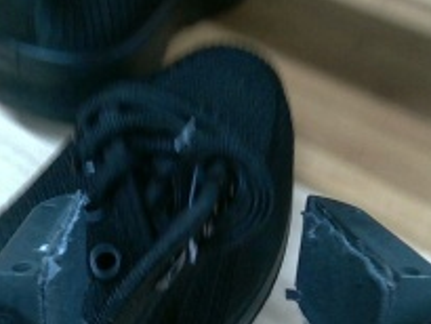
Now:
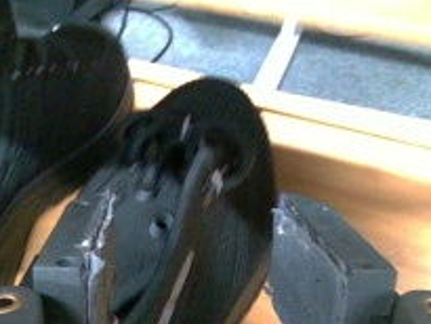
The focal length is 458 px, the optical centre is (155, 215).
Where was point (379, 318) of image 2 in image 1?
on the gripper
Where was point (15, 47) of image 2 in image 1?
out of view
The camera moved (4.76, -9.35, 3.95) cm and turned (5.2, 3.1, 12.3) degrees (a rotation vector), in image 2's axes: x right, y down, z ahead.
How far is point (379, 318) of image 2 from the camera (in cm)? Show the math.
In image 1: it moves with the camera, so can't triangulate
Estimated depth ≈ 7.5 cm
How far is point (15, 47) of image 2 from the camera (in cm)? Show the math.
In image 1: out of view, so can't triangulate
Estimated depth ≈ 24.4 cm
